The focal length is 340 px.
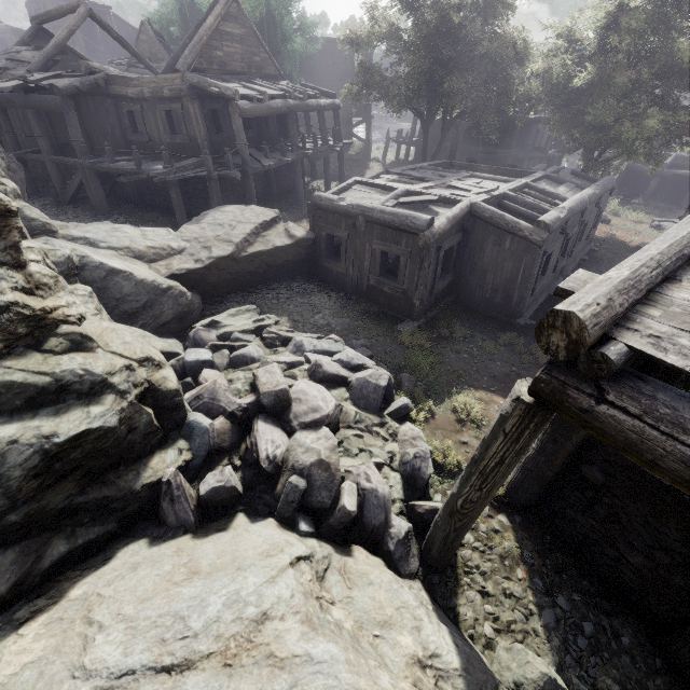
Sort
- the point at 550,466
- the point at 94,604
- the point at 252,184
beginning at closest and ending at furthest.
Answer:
the point at 94,604
the point at 550,466
the point at 252,184

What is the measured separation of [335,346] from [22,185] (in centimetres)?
1509

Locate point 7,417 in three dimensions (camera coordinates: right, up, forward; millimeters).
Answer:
(-3724, -802, 3801)

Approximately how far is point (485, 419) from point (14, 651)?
7.75 metres

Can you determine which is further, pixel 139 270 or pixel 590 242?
pixel 590 242

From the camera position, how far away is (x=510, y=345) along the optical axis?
10250 mm

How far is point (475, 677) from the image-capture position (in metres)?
3.56

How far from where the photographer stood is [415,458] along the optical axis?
5.94 meters

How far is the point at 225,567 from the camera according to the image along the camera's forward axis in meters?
4.02

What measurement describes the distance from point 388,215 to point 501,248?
11.9ft

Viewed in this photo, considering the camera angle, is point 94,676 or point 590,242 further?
point 590,242

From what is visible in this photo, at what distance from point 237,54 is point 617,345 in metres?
21.2

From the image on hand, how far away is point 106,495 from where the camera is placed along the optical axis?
450 centimetres

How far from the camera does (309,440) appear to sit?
216 inches

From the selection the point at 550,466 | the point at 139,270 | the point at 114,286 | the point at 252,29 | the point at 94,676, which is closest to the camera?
the point at 94,676

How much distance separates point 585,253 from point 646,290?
629 inches

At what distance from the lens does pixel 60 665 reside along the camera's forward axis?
308cm

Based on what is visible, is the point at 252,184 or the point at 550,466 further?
the point at 252,184

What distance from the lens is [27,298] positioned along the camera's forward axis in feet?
14.1

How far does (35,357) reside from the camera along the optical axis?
13.8ft

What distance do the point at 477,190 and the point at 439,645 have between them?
12.3 meters

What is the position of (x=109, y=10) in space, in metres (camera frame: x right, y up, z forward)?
(-30.09, 42.75, 44.06)

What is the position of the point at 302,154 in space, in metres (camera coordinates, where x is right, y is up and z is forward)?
(-2.28, 10.20, 18.50)
